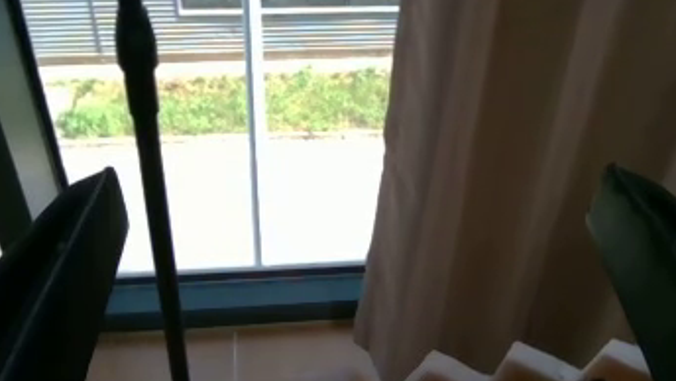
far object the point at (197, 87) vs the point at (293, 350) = The point at (293, 350).
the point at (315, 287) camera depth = 1380 millimeters.
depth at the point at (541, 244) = 1081 millimeters.
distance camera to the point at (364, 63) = 1161 millimeters.
